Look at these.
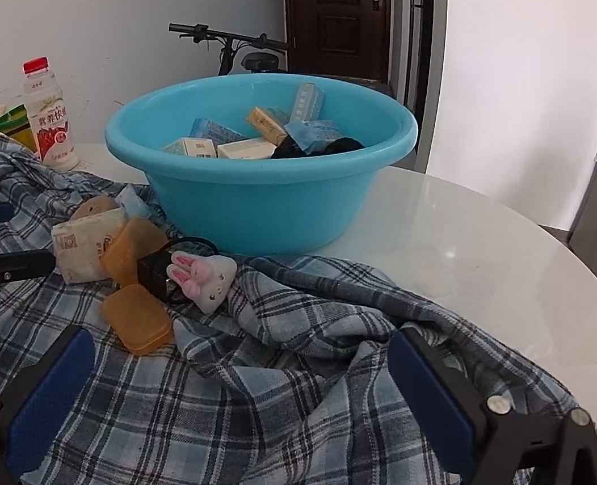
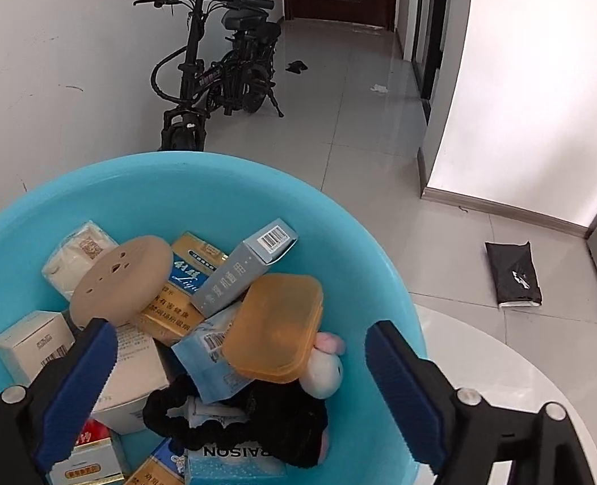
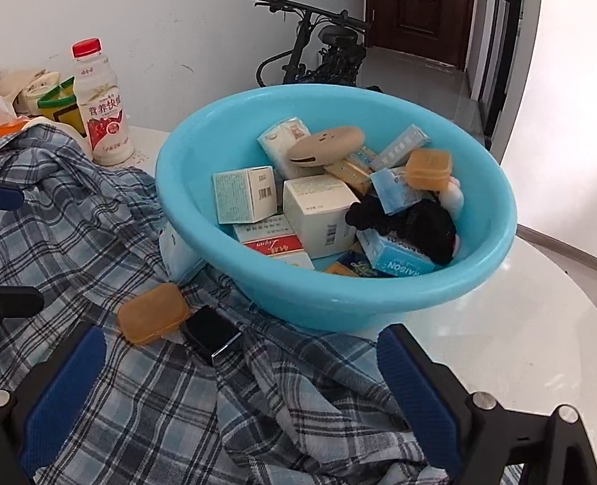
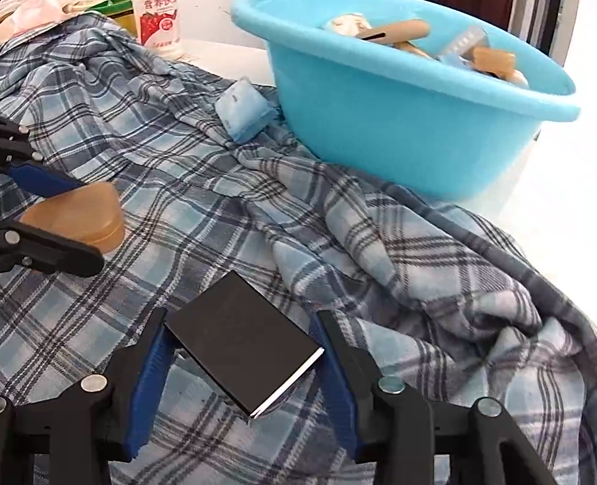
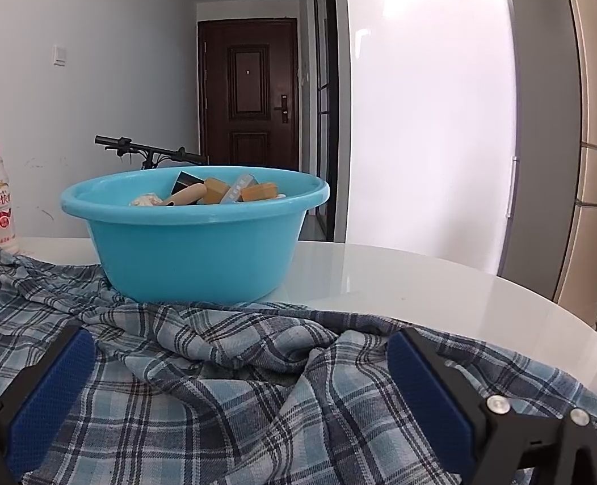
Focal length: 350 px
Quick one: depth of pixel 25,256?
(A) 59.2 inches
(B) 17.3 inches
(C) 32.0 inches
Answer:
(B)
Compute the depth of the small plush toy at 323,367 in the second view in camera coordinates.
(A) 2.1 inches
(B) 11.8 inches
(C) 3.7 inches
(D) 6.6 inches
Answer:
(D)
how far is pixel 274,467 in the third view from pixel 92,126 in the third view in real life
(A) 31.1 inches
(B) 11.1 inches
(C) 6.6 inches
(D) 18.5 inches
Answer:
(D)
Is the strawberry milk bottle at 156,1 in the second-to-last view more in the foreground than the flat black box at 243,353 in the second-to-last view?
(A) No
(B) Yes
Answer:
(A)
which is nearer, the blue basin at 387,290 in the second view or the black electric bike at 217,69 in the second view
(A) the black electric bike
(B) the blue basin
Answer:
(B)
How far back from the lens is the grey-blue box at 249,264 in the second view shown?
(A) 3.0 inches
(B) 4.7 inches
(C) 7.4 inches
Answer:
(C)
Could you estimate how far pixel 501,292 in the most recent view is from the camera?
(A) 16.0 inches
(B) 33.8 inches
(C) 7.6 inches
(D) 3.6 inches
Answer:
(A)
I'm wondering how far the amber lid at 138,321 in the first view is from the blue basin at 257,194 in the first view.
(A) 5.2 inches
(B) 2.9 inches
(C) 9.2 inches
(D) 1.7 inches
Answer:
(A)
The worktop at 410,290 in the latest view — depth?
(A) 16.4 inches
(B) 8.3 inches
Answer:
(A)
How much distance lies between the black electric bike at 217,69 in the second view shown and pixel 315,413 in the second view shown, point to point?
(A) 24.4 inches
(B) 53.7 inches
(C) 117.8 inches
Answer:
(B)
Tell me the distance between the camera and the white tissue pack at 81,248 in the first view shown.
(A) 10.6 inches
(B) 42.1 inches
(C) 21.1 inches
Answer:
(A)
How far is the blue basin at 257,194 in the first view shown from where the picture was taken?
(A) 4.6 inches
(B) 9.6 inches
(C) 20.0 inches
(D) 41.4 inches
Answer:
(B)
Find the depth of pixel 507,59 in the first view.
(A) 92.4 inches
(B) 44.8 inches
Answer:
(B)
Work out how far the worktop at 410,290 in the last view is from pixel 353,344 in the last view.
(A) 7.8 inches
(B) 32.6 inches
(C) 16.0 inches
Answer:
(A)
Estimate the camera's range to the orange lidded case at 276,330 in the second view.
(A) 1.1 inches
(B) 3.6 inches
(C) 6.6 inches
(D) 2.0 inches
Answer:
(C)
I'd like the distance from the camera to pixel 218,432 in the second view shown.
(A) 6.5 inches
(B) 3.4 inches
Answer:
(A)
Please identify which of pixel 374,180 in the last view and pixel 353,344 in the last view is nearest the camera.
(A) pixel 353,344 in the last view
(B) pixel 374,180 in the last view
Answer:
(A)
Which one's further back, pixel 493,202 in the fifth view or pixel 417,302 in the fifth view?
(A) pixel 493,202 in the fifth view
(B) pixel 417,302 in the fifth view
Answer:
(A)
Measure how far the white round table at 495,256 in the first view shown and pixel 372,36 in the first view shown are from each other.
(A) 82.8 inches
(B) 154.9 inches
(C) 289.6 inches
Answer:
(B)
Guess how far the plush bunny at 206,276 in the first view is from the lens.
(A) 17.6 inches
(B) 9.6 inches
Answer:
(B)
